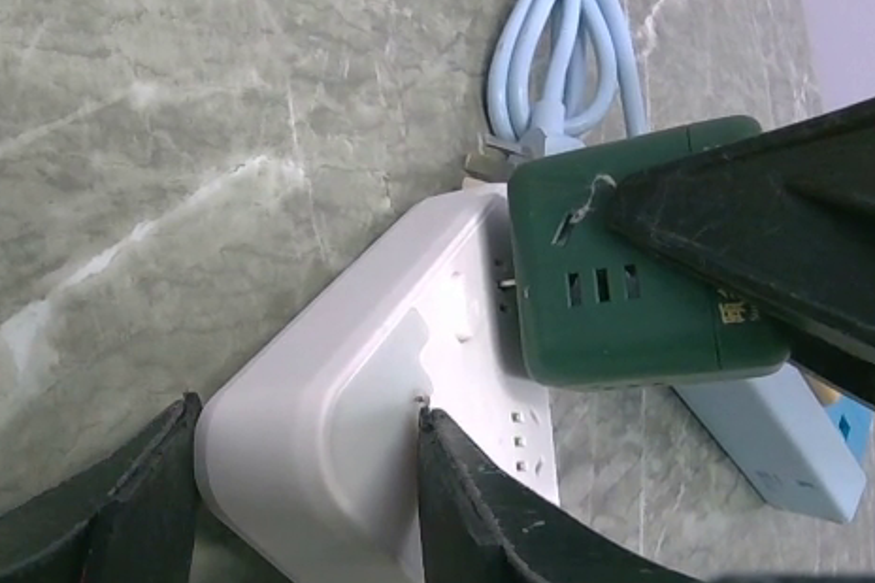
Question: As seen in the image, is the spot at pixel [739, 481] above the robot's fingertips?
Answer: No.

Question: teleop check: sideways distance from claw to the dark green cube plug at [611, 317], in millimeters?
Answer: 65 millimeters right.

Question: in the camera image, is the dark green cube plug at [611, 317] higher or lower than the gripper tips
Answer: Higher.

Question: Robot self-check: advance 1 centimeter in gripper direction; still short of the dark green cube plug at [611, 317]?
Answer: Yes.

